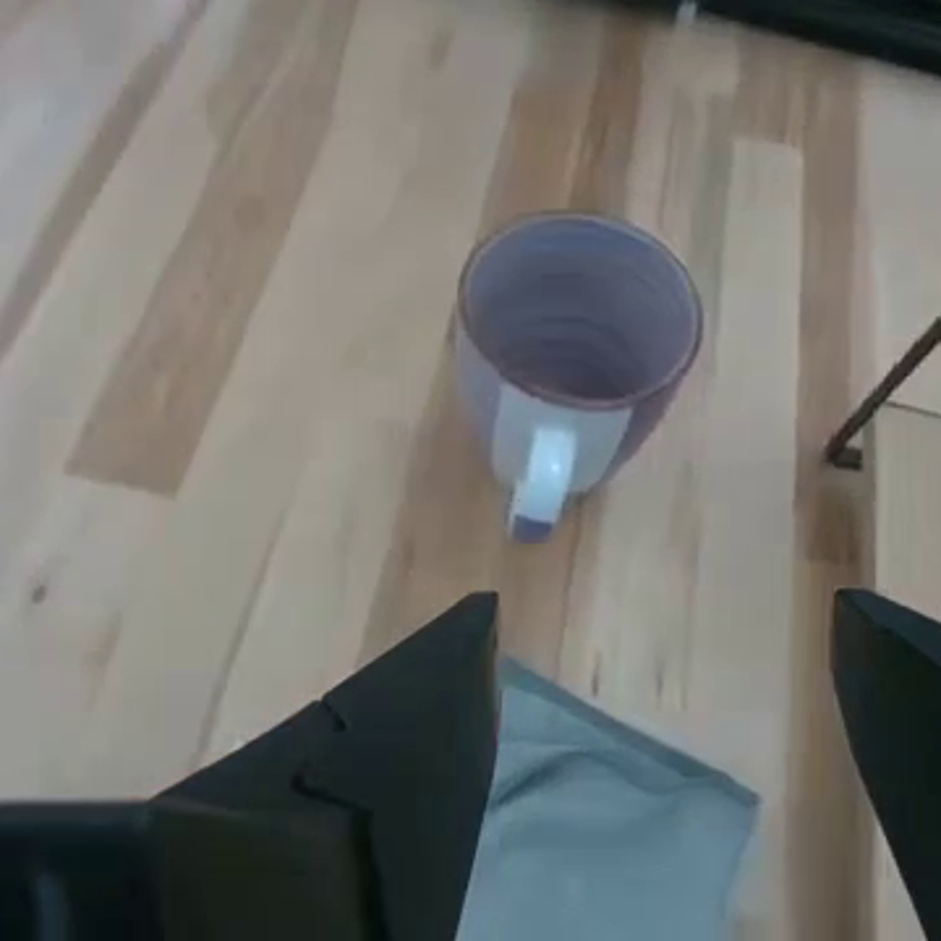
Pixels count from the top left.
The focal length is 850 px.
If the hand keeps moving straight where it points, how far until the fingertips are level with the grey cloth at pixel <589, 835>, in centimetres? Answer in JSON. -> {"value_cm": 13.2}
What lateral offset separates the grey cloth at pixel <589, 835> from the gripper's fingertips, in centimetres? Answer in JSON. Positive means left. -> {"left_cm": 1.0}
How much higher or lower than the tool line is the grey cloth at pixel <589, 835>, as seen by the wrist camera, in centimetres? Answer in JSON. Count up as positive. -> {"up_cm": -16.1}
